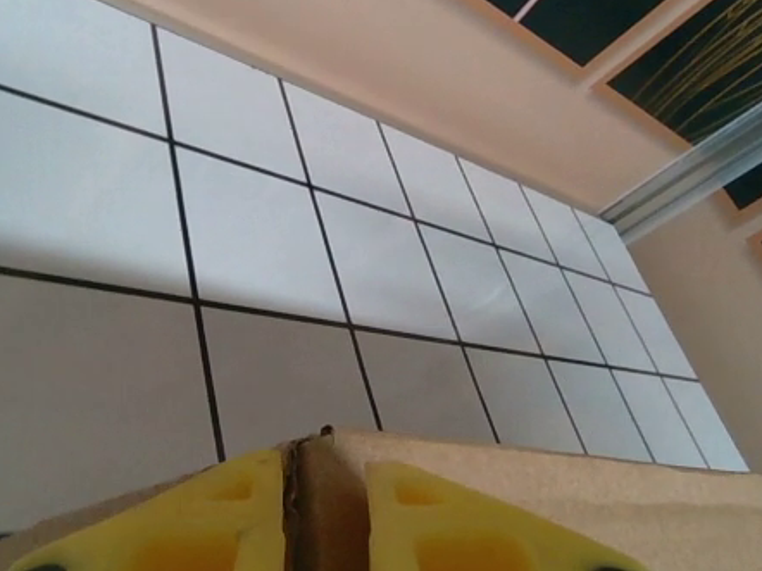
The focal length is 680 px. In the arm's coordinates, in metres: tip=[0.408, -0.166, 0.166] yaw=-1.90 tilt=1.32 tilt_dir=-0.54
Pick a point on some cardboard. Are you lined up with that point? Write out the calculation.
Cardboard: at (759, 554)
Going straight down, the gripper lands at: (320, 495)
Error right in the picture ≈ 0.149 m
Error up in the picture ≈ 0.028 m (measured parallel to the ground, though from here the point appears below the landing spot)
Picture right, in the arm's axes = (cos(yaw), sin(yaw)) = (cos(-1.90), sin(-1.90)) = (-0.323, -0.946)
Picture up, in the arm's axes = (-sin(yaw), cos(yaw)) = (0.946, -0.323)
Move = error right · picture right + error up · picture up = 0.149 · (-0.323, -0.946) + 0.028 · (0.946, -0.323) = (-0.022, -0.150) m
Goal = tip + move = (0.408, -0.166) + (-0.022, -0.150) = (0.386, -0.316) m
Distance to move = √((-0.022)² + (-0.150)²) = 0.152 m
Lined up (within 0.02 m)? 0.152 ≥ 0.02, so no
